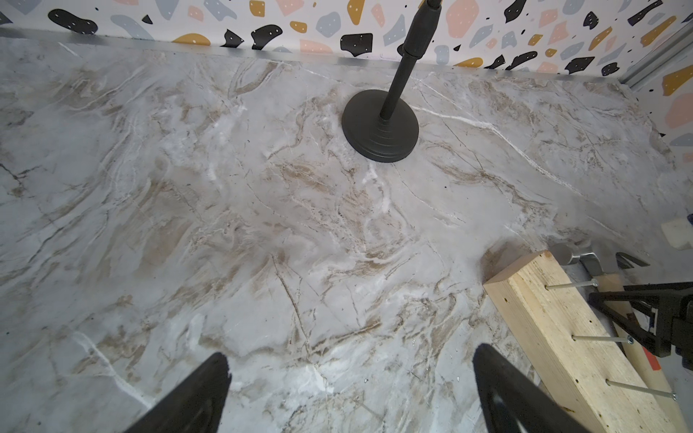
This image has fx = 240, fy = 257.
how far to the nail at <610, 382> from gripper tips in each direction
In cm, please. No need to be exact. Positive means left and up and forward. (-27, -16, 9)
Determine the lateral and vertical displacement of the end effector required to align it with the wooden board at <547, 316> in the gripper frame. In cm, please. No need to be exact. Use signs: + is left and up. (-22, -11)
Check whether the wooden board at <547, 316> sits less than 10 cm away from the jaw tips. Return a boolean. False
